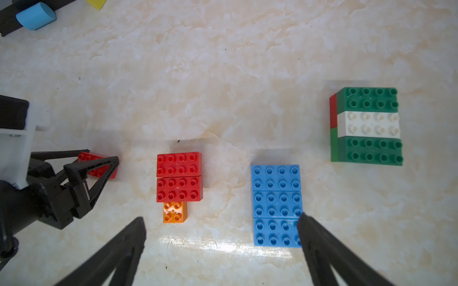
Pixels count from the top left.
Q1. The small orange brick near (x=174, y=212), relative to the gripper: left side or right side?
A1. Left, judging by the image.

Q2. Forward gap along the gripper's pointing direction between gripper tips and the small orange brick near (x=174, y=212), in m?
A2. Something like 0.108 meters.

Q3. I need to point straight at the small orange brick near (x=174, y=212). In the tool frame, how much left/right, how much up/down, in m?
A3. Go 0.077 meters to the left and 0.116 meters down.

